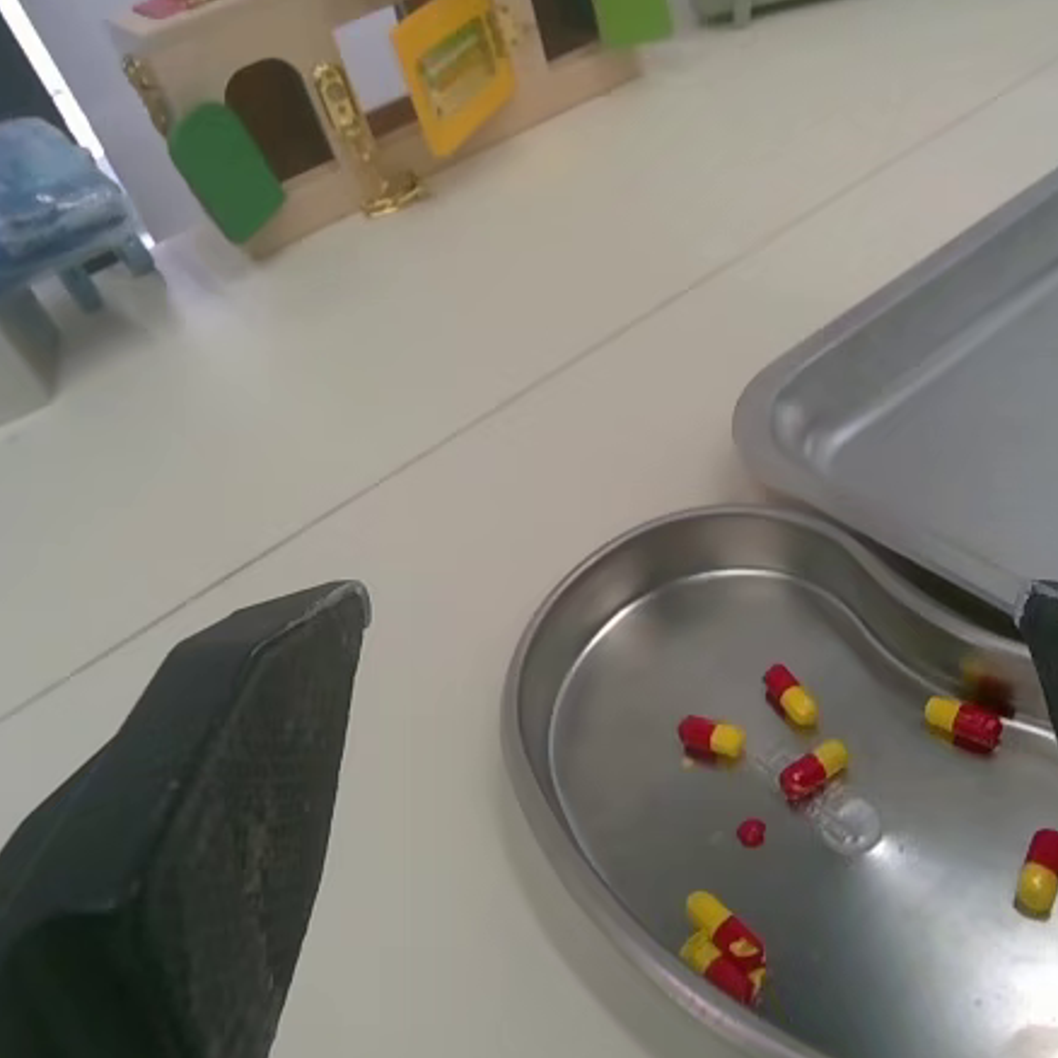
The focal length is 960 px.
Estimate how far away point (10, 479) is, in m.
0.46
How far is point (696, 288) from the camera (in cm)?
43.1
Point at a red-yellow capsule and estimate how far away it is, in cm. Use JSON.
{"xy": [822, 764], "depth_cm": 22.3}
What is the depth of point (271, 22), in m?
0.54
